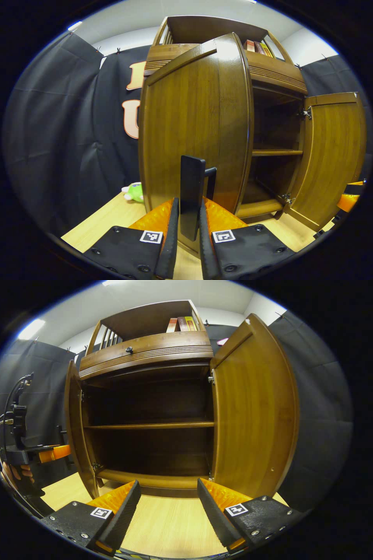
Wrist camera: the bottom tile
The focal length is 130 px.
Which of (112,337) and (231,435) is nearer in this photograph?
(231,435)

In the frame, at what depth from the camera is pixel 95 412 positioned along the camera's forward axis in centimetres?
51.5

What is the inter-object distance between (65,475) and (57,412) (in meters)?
0.695

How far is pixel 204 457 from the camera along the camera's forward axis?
76.0cm

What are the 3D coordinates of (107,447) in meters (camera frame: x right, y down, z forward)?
(-0.456, 0.186, 0.598)

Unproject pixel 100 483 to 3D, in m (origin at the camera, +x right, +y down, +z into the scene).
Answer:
(-0.451, 0.400, 0.468)

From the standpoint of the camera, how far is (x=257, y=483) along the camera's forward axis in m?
0.146

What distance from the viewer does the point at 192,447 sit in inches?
31.97

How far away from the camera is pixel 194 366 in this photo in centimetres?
38.0

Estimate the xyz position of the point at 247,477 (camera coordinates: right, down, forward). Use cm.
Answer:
(11.4, 11.1, 18.0)

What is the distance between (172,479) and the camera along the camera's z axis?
49.5cm

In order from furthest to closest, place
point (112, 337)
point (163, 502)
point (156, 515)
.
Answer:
point (112, 337), point (163, 502), point (156, 515)

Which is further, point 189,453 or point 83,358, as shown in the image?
point 189,453

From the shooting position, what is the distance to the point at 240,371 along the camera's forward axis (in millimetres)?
199

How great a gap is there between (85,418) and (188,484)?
22.52 inches

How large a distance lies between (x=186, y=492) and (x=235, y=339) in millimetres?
679

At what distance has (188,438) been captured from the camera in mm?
808

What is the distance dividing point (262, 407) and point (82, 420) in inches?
24.49

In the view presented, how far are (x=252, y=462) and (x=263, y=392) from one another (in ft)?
0.410

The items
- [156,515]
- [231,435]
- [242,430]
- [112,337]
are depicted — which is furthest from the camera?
[112,337]

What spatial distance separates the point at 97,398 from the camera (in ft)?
1.759

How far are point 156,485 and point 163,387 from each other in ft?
2.074

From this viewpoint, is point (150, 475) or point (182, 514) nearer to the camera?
point (182, 514)
